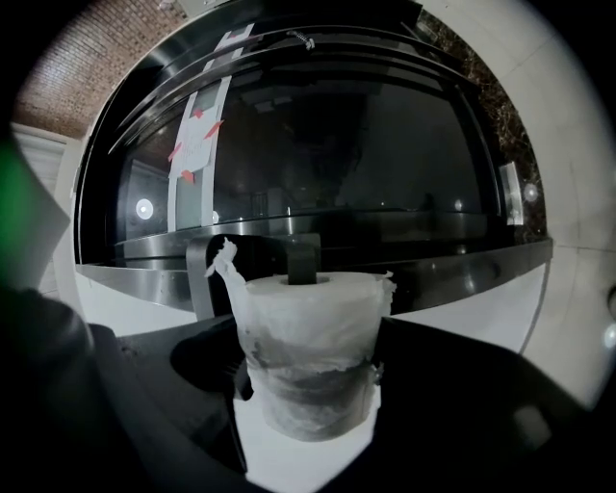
Of the white toilet paper roll at x=311, y=350 and pixel x=244, y=140, the one farther from the camera is pixel x=244, y=140.
The segment joining the white toilet paper roll at x=311, y=350 and pixel x=238, y=120 has a length of 64.3 cm.
Looking through the camera, pixel x=412, y=162 is about 34.9 cm away.
In this image, the depth of pixel x=215, y=130 is roughly 39.9 cm.
The range from the camera to pixel x=238, y=120 is 38.9 cm.
